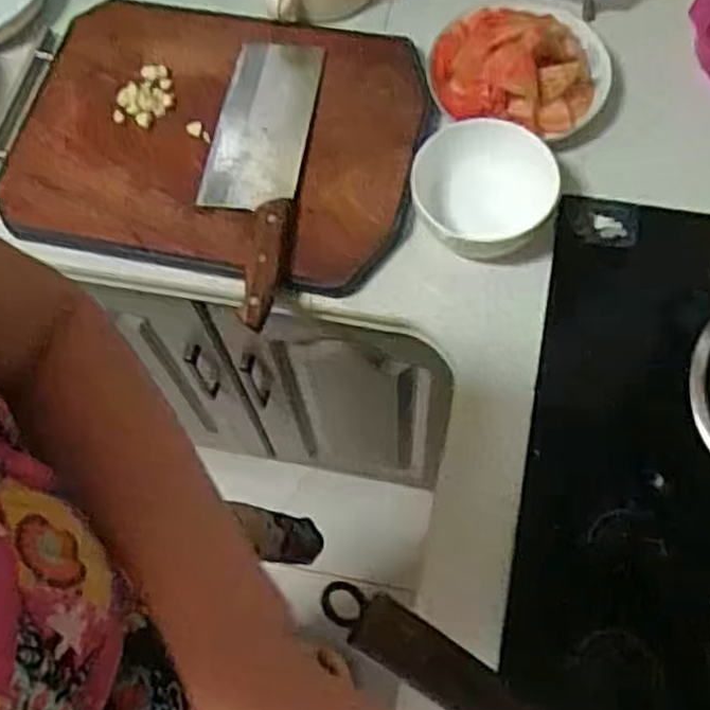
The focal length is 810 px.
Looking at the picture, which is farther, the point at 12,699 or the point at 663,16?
the point at 663,16

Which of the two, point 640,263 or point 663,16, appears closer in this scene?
point 640,263

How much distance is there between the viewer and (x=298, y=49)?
82.8 cm

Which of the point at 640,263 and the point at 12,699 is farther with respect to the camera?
the point at 640,263

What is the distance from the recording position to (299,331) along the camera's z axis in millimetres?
868

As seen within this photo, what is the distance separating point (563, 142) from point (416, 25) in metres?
0.194

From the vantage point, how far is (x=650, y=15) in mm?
871

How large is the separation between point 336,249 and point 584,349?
24.6 cm

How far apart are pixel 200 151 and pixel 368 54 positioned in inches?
7.92

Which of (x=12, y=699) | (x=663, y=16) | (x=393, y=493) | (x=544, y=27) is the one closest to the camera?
(x=12, y=699)

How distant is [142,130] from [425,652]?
59.2 centimetres

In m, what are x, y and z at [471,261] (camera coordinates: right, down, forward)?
(0.107, -0.087, 0.747)

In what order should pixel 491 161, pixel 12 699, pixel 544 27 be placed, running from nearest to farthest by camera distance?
pixel 12 699
pixel 491 161
pixel 544 27

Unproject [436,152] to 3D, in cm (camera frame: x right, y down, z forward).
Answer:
(7.3, -18.2, 72.6)

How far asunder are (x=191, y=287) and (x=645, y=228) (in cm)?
43.2

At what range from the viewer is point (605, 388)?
0.717 m

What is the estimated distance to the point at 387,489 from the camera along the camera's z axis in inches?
57.54

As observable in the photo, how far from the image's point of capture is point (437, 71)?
82.2cm

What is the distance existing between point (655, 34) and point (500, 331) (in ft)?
1.399

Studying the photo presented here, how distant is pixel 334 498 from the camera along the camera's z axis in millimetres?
1493

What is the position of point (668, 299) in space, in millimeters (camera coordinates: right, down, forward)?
(286, -51, 739)

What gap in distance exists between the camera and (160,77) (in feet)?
2.716

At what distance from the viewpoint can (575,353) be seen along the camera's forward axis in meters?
0.737
